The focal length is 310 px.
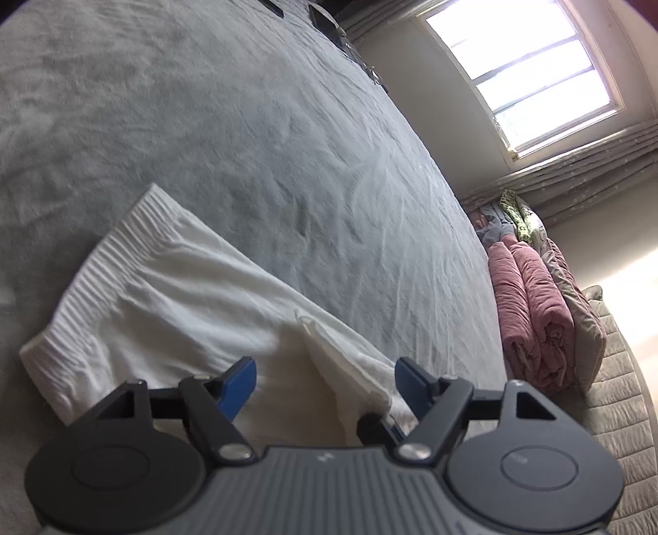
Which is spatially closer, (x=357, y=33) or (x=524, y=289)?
(x=524, y=289)

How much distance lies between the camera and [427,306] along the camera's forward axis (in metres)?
0.458

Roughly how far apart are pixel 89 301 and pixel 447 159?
96.96 inches

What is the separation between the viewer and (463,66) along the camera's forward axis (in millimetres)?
1723

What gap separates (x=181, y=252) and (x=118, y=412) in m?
0.095

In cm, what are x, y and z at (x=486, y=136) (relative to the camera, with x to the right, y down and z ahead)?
(124.0, -117.4, 189.8)

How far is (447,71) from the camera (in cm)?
169.8

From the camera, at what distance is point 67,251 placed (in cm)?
11.5

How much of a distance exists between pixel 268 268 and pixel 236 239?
32 mm

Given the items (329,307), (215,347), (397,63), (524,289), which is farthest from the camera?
(397,63)

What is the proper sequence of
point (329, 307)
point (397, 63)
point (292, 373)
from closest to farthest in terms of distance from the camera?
point (292, 373), point (329, 307), point (397, 63)

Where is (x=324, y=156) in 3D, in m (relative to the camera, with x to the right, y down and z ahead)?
(0.001, -0.174, 0.375)

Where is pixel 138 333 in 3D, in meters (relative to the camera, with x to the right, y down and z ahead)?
(-0.087, 0.020, 0.125)

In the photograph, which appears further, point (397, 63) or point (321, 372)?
point (397, 63)

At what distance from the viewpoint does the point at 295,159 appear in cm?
31.7

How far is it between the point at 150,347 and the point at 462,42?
8.799ft

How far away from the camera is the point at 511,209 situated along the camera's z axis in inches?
71.00

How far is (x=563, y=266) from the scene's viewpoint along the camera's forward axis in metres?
1.096

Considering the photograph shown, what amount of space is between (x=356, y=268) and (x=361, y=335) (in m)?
0.077

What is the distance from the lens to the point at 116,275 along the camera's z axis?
0.381 feet

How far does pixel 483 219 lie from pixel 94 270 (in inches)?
86.74

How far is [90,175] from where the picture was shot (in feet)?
0.437

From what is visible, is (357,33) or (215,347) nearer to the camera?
(215,347)
